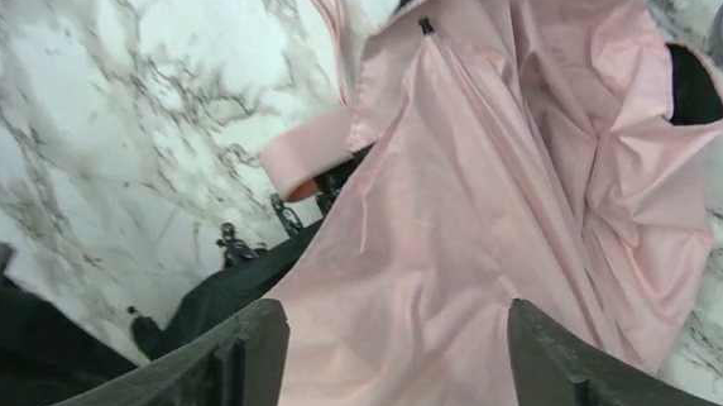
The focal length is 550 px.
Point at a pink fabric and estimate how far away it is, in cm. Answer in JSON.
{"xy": [520, 194], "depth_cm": 19.3}
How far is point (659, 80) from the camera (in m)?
0.192
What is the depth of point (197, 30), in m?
0.296
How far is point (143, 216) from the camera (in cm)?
32.2
